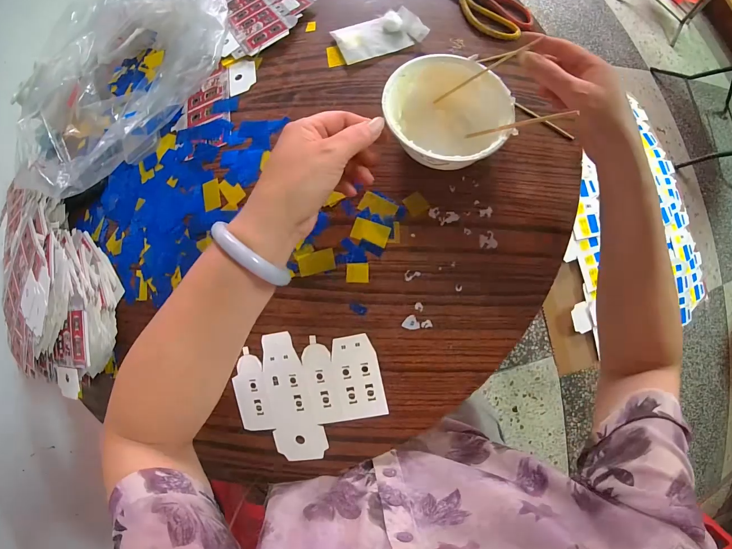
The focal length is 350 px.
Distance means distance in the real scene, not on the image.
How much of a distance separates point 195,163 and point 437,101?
282 mm

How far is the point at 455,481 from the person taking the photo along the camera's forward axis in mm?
266

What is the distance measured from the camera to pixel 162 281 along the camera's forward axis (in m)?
0.348

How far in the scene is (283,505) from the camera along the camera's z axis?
0.807 feet

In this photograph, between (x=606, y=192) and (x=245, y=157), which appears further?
(x=245, y=157)

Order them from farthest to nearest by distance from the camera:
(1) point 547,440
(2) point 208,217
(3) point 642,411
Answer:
(1) point 547,440, (2) point 208,217, (3) point 642,411

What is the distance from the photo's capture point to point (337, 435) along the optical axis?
1.035 ft

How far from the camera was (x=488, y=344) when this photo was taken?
0.309 m

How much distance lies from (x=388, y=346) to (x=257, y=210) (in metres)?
0.171

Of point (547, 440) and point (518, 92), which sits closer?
point (518, 92)

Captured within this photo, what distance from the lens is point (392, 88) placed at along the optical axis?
0.281 meters

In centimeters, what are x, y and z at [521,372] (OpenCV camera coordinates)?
(47.7, 30.7, 96.5)

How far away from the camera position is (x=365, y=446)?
1.025 feet

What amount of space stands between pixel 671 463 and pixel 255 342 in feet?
1.268

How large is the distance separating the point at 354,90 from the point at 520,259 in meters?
0.261

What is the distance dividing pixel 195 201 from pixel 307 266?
0.158 meters

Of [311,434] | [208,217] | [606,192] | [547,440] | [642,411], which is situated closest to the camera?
[642,411]

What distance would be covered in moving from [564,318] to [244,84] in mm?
624

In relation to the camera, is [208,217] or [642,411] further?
[208,217]

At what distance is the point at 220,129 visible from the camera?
1.180 ft

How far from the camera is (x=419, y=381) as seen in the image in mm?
312

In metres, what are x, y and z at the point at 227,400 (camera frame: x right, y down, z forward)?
(-0.148, 0.131, 0.326)

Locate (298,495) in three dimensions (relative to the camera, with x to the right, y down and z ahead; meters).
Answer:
(-0.066, 0.199, 0.264)
